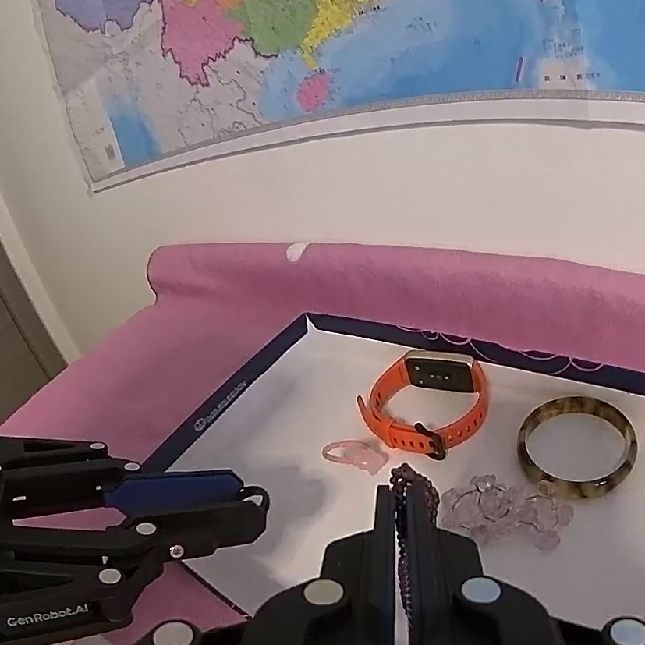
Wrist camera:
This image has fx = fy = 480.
Is the left half of the image free of the orange watch?
yes
To slide the orange watch away from the centre of the photo, which side of it should you push on, left or right?
left
